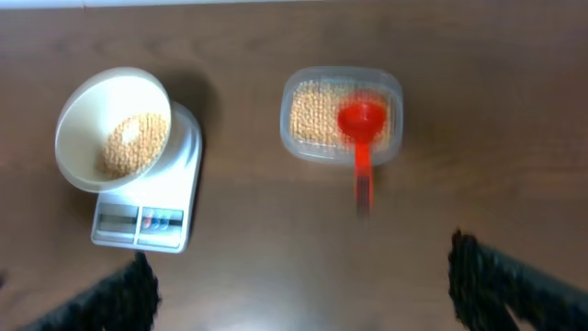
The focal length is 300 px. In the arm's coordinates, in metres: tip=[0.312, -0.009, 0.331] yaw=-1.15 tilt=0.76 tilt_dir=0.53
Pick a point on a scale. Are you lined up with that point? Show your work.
Scale: at (143, 211)
Going straight down, the gripper lands at: (318, 266)
Error right in the picture ≈ -0.258 m
Error up in the picture ≈ 0.076 m
Picture right, in the arm's axes = (cos(yaw), sin(yaw)) = (cos(-1.15), sin(-1.15)) = (0.408, -0.913)
Picture up, in the arm's axes = (-sin(yaw), cos(yaw)) = (0.913, 0.408)
Move = error right × picture right + error up × picture up = -0.258 × (0.408, -0.913) + 0.076 × (0.913, 0.408) = (-0.036, 0.267) m
Goal = tip + move = (0.312, -0.009) + (-0.036, 0.267) = (0.276, 0.258) m
Length of the move = √((-0.036)² + 0.267²) = 0.269 m
Lined up (within 0.02 m)? 0.269 ≥ 0.02, so no
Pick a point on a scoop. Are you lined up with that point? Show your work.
Scoop: at (362, 114)
Going straight down, the gripper lands at: (318, 266)
Error right in the picture ≈ 0.067 m
Error up in the picture ≈ 0.198 m
Picture right, in the arm's axes = (cos(yaw), sin(yaw)) = (cos(-1.15), sin(-1.15)) = (0.408, -0.913)
Picture up, in the arm's axes = (-sin(yaw), cos(yaw)) = (0.913, 0.408)
Move = error right × picture right + error up × picture up = 0.067 × (0.408, -0.913) + 0.198 × (0.913, 0.408) = (0.208, 0.020) m
Goal = tip + move = (0.312, -0.009) + (0.208, 0.020) = (0.520, 0.011) m
Length of the move = √(0.208² + 0.020²) = 0.209 m
Lined up (within 0.02 m)? 0.209 ≥ 0.02, so no
